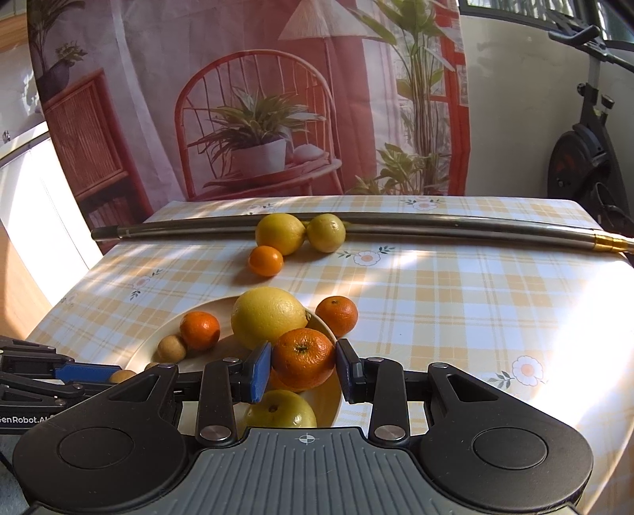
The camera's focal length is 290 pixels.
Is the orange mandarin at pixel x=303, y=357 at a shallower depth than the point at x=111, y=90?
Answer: Yes.
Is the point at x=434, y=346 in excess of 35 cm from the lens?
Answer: No.
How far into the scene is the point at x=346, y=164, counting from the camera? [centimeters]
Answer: 79.9 cm.
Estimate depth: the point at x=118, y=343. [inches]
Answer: 11.8 in.
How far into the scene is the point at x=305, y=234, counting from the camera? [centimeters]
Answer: 36.1 cm.
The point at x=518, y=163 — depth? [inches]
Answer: 40.9 in.
